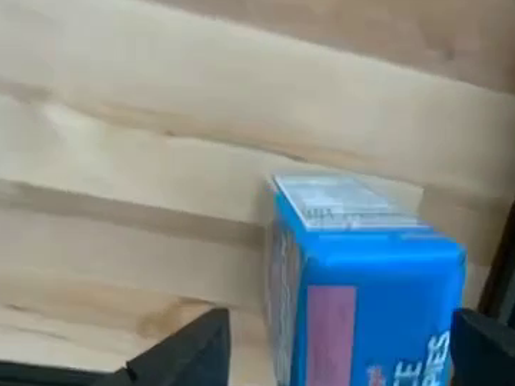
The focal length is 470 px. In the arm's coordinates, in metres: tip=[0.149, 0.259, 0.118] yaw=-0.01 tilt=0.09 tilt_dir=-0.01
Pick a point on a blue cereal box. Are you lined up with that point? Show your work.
Blue cereal box: pixel (361, 342)
Where the gripper would land: (341, 307)
Offset right in the picture ≈ 0.006 m
Offset up in the picture ≈ -0.010 m
Picture right, in the arm's axes = (cos(yaw), sin(yaw)) = (cos(-0.01), sin(-0.01)) = (1.000, -0.010)
Picture up, in the arm's axes = (-sin(yaw), cos(yaw)) = (0.010, 1.000)
Move = offset right * picture right + offset up * picture up = 0.006 * (1.000, -0.010) + (-0.010) * (0.010, 1.000) = (0.006, -0.010) m
Target = tip + move = (0.149, 0.259) + (0.006, -0.010) = (0.155, 0.249) m
Length of the move = sqrt(0.006^2 + (-0.010)^2) = 0.012 m
Lined up (within 0.02 m)? 0.012 < 0.02, so yes
